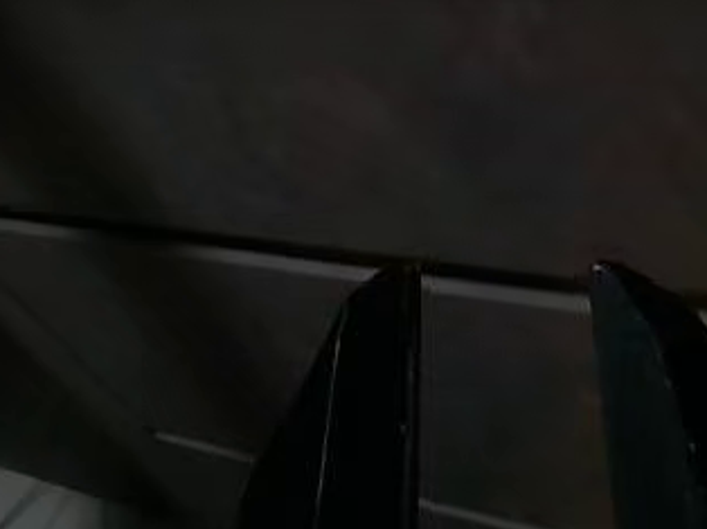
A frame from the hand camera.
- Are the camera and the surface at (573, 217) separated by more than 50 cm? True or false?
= false
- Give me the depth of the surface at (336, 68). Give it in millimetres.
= 258
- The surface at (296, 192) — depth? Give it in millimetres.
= 320
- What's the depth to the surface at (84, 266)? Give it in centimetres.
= 44.2
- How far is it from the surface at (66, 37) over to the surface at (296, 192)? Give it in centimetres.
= 9.1
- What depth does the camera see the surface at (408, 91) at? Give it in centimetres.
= 25.3
